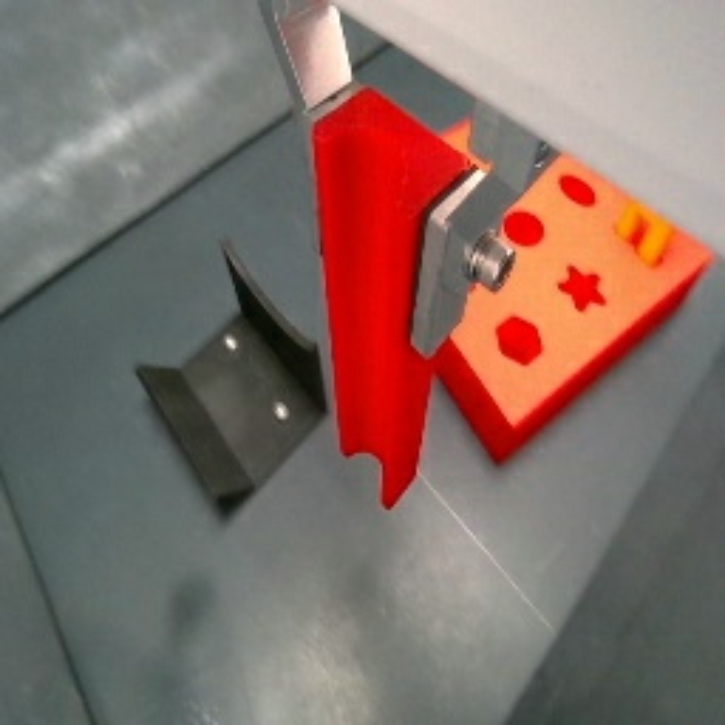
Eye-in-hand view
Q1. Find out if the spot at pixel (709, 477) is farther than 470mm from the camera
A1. no

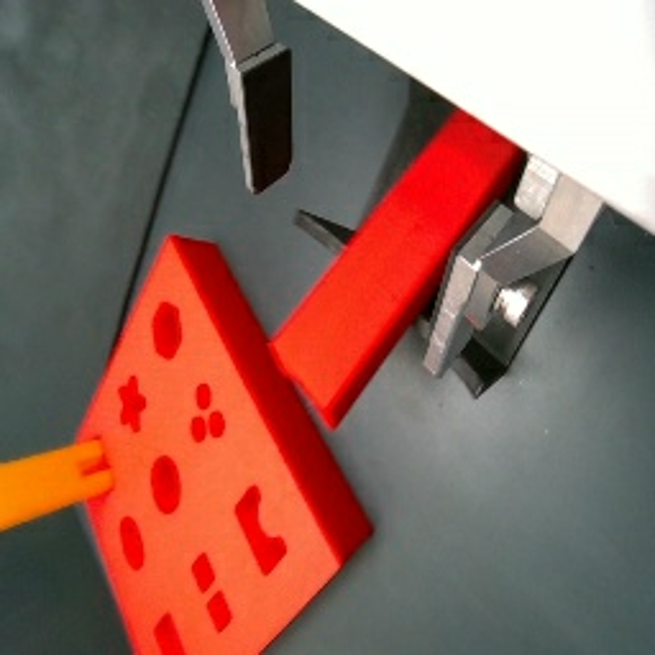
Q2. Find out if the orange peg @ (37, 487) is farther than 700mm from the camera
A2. no

